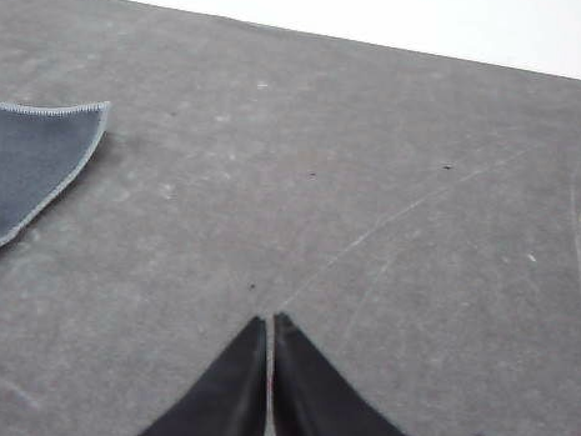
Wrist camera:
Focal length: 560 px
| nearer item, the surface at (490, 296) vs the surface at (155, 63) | The surface at (490, 296). |
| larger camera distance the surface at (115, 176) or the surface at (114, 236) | The surface at (115, 176). |
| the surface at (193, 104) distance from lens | 19.0 inches. |
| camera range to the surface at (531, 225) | 15.7 inches. |
